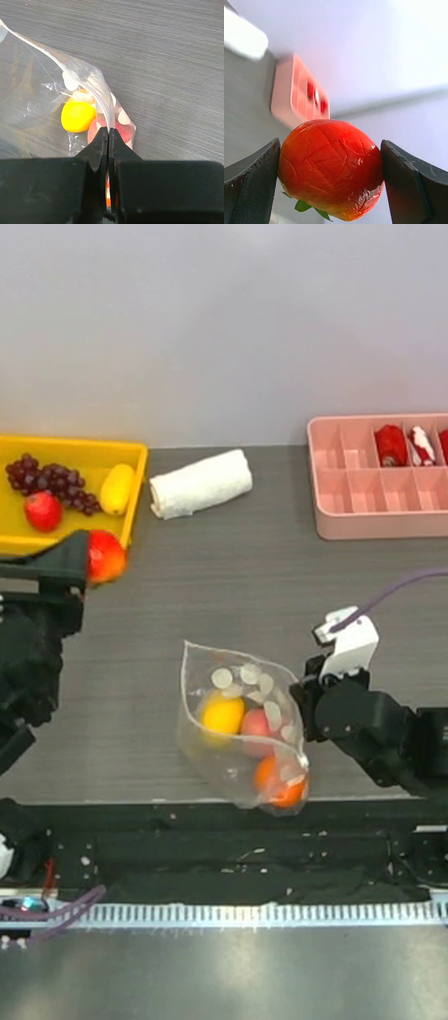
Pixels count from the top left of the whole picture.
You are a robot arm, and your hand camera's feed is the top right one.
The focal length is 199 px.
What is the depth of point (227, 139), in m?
0.438
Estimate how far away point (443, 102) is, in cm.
92.1
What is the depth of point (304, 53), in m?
0.700
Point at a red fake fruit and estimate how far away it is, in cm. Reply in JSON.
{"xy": [332, 168], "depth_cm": 11.6}
